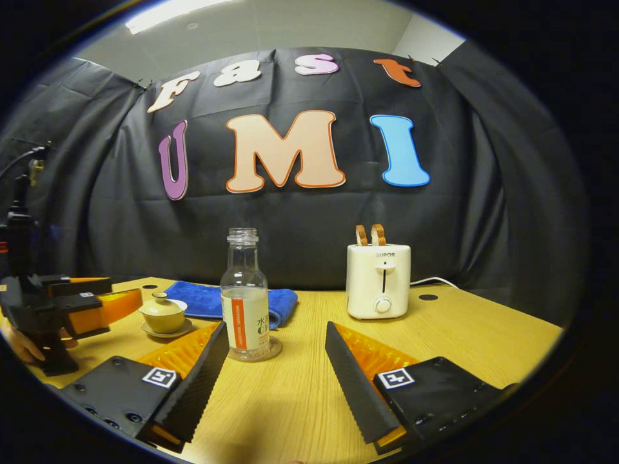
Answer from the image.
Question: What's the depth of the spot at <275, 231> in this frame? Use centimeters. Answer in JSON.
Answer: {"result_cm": 62.7}

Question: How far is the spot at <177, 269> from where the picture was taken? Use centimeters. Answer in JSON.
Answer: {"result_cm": 68.1}

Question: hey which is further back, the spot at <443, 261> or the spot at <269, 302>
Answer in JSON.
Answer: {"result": "spot at <443, 261>"}

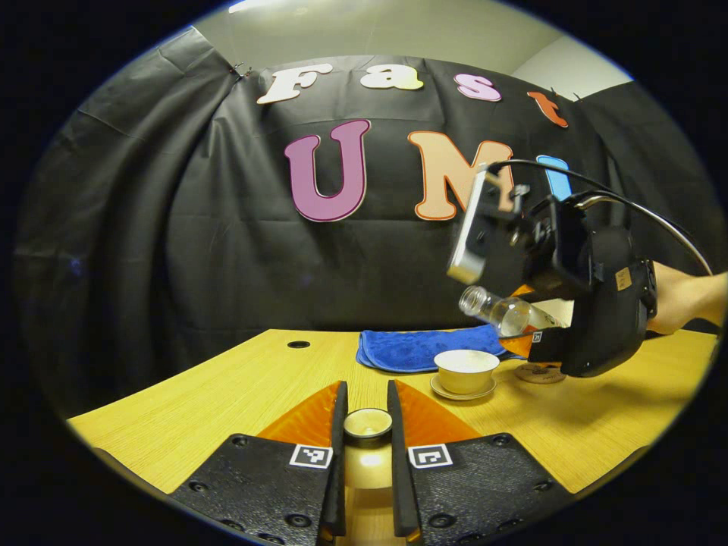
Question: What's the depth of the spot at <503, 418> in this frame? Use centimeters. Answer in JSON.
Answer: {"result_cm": 19.0}

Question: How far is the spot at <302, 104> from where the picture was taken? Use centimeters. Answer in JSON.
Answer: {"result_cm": 63.8}

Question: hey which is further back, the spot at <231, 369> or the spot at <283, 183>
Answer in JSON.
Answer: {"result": "spot at <283, 183>"}

